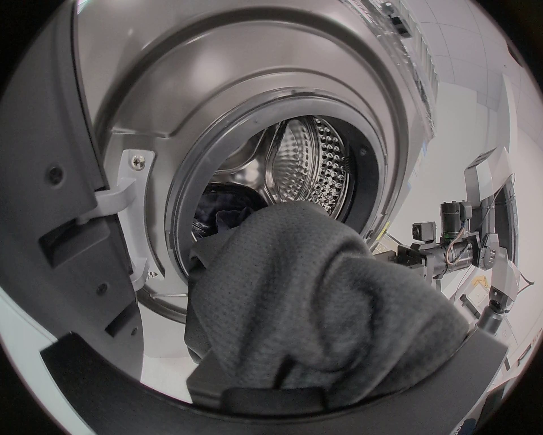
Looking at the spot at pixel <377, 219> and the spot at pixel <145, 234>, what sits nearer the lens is the spot at pixel <145, 234>.
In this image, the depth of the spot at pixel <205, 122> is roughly 81 millimetres.
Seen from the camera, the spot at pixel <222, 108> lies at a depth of 80 millimetres.
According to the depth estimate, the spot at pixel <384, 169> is 181 millimetres from the camera.
